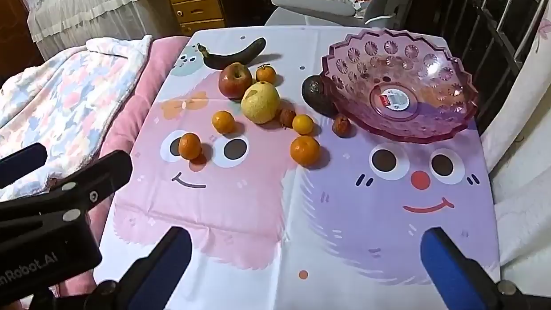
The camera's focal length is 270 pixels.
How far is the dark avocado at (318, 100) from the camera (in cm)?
46.3
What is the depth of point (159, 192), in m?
0.408
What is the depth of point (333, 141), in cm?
44.1
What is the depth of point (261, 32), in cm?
61.8
